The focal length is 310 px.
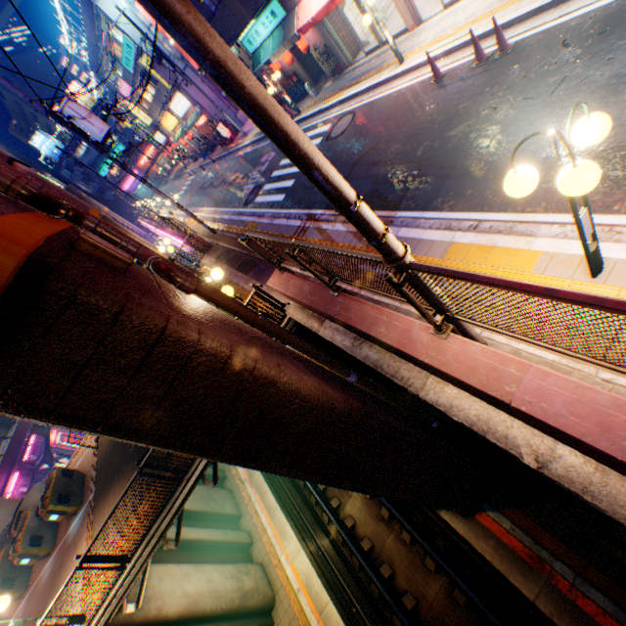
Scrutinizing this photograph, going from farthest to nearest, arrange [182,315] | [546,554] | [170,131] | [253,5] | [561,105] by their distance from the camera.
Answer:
[170,131] > [253,5] > [546,554] > [561,105] > [182,315]

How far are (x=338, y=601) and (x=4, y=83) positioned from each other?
22.3m

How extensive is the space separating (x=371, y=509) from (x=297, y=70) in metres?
21.8

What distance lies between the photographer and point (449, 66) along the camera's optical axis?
921 centimetres

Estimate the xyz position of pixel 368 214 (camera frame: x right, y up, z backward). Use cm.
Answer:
(48, 86, -273)

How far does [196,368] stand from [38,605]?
44.7ft

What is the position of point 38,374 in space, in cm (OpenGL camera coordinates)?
(-239, -53, -273)

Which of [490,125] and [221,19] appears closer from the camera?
[490,125]

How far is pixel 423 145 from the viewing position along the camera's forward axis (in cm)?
825

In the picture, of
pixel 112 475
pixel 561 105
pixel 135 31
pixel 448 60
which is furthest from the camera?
pixel 135 31

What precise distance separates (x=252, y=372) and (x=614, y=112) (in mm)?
6957

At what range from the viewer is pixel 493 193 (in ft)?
19.5

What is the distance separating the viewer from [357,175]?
992 centimetres

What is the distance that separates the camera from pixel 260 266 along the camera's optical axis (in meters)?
11.0

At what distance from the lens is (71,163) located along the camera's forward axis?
60750mm

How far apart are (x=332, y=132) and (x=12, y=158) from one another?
40.6 feet

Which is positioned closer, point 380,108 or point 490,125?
point 490,125

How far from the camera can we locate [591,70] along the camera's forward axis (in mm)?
5730

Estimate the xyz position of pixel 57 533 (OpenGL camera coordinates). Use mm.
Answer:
(-9800, -8451, -11992)

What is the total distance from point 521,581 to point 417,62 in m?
15.0

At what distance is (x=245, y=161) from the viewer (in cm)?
2178

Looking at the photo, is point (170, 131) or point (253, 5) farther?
point (170, 131)

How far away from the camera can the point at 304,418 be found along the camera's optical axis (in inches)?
177
